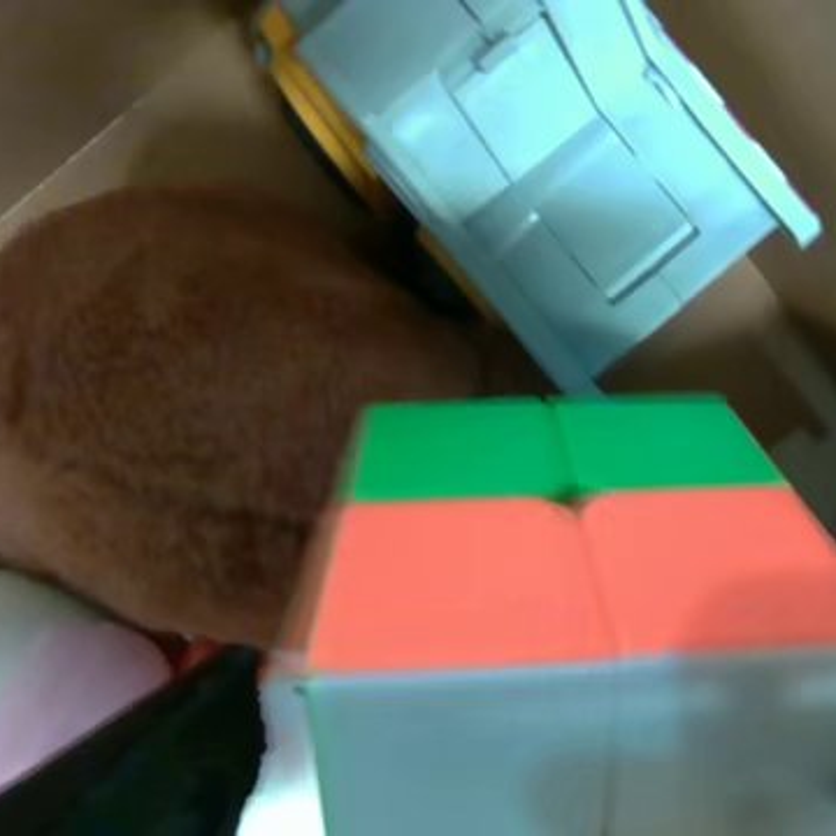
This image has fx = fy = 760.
In the photo, is the multicoloured cube at (588,658) further right or further left than the brown plush?
Answer: right
So the gripper's too far from the multicoloured cube at (588,658) — which way should it move in the image, up or down?
Answer: up
Down or up: in the picture, where is the multicoloured cube at (588,658) compared with the brown plush?
Answer: down
Along the camera's depth axis, is the brown plush farther or closer than the multicoloured cube at (588,658)?
Answer: farther
